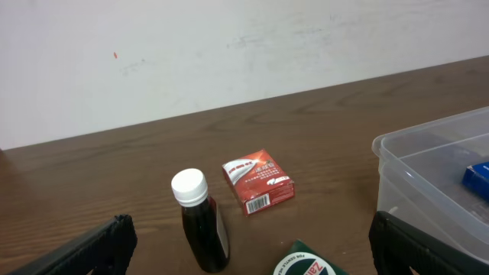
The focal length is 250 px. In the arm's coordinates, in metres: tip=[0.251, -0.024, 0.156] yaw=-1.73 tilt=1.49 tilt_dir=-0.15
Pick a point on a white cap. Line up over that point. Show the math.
White cap: pixel (189, 183)
Where the gripper would land: below the picture
Error right in the picture: about -0.059 m
Error up in the picture: about 0.104 m
Picture right, in the arm's axes = (cos(yaw), sin(yaw)) = (cos(-1.73), sin(-1.73)) = (-0.159, -0.987)
Picture up, in the arm's axes = (-sin(yaw), cos(yaw)) = (0.987, -0.159)
Move = error right * picture right + error up * picture up = -0.059 * (-0.159, -0.987) + 0.104 * (0.987, -0.159) = (0.112, 0.042) m
Target = tip + move = (0.251, -0.024) + (0.112, 0.042) = (0.363, 0.018) m
Length of the move = sqrt(0.112^2 + 0.042^2) = 0.120 m
Lined up already (within 0.02 m)? 0.120 >= 0.02, so no
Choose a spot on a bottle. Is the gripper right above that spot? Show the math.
Bottle: pixel (206, 234)
Where the gripper would land: below the picture
Error right in the picture: about -0.053 m
Error up in the picture: about 0.090 m
Picture right, in the arm's axes = (cos(yaw), sin(yaw)) = (cos(-1.73), sin(-1.73)) = (-0.159, -0.987)
Picture up, in the arm's axes = (-sin(yaw), cos(yaw)) = (0.987, -0.159)
Move = error right * picture right + error up * picture up = -0.053 * (-0.159, -0.987) + 0.090 * (0.987, -0.159) = (0.097, 0.038) m
Target = tip + move = (0.251, -0.024) + (0.097, 0.038) = (0.348, 0.014) m
Length of the move = sqrt(0.097^2 + 0.038^2) = 0.104 m
Lined up (within 0.02 m)? 0.104 >= 0.02, so no
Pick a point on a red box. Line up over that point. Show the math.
Red box: pixel (260, 182)
Where the gripper would land: below the picture
Error right in the picture: about 0.001 m
Error up in the picture: about 0.178 m
Picture right, in the arm's axes = (cos(yaw), sin(yaw)) = (cos(-1.73), sin(-1.73)) = (-0.159, -0.987)
Picture up, in the arm's axes = (-sin(yaw), cos(yaw)) = (0.987, -0.159)
Move = error right * picture right + error up * picture up = 0.001 * (-0.159, -0.987) + 0.178 * (0.987, -0.159) = (0.176, -0.029) m
Target = tip + move = (0.251, -0.024) + (0.176, -0.029) = (0.427, -0.053) m
Length of the move = sqrt(0.176^2 + (-0.029)^2) = 0.178 m
Lined up already (within 0.02 m)? 0.178 >= 0.02, so no
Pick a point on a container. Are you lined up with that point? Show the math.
Container: pixel (426, 153)
Where the gripper would land: below the picture
Error right in the picture: about 0.191 m
Error up in the picture: about 0.165 m
Picture right, in the arm's axes = (cos(yaw), sin(yaw)) = (cos(-1.73), sin(-1.73)) = (-0.159, -0.987)
Picture up, in the arm's axes = (-sin(yaw), cos(yaw)) = (0.987, -0.159)
Move = error right * picture right + error up * picture up = 0.191 * (-0.159, -0.987) + 0.165 * (0.987, -0.159) = (0.132, -0.215) m
Target = tip + move = (0.251, -0.024) + (0.132, -0.215) = (0.383, -0.239) m
Length of the move = sqrt(0.132^2 + (-0.215)^2) = 0.252 m
Lined up (within 0.02 m)? 0.252 >= 0.02, so no
